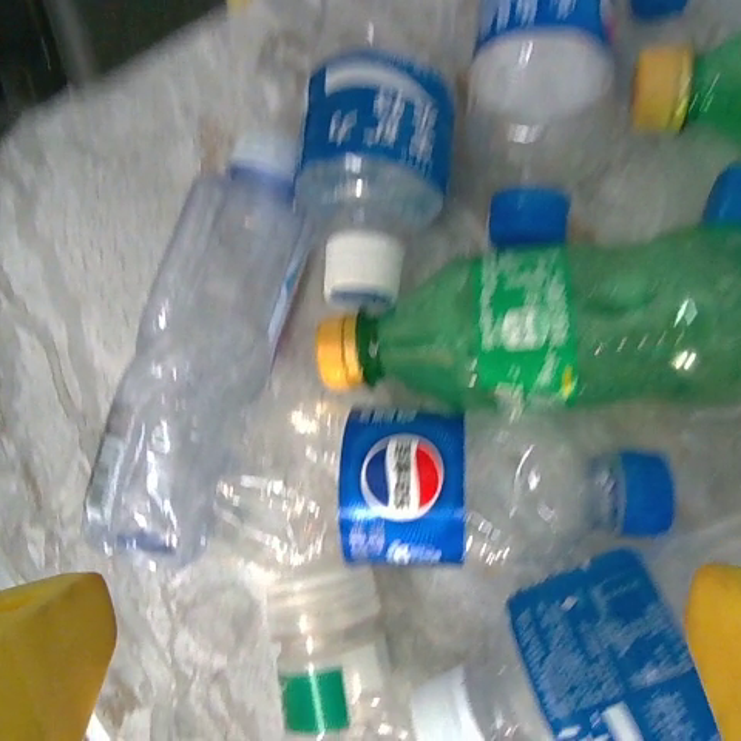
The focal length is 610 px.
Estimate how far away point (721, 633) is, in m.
0.085
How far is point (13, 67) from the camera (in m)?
0.115
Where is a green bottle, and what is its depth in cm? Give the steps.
Location: (675, 317)
Opposite edges: (553, 247), (557, 406)
Apparent size = √((557 − 553)² + (406 − 247)²) = 159 px
Physical size ≈ 5.3 cm
Depth = focal length × physical size ÷ apparent size = 610 × 5.3 ÷ 159 = 20.3 cm
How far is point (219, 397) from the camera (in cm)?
24.6
